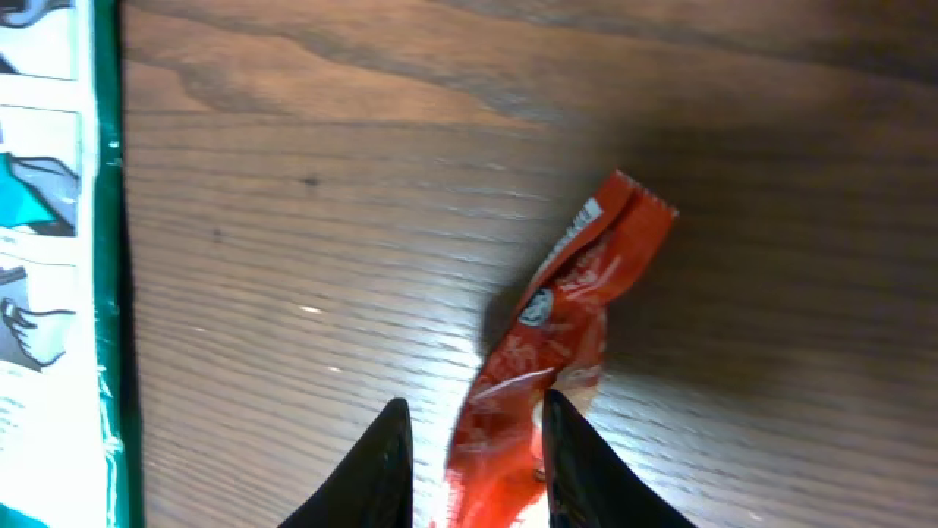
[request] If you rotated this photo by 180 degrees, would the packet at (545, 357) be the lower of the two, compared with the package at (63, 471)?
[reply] yes
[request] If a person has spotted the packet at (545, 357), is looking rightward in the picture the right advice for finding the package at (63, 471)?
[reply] no
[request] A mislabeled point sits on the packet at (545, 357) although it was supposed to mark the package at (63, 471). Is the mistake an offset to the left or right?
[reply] right
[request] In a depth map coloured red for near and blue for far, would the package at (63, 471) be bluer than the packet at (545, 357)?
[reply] yes
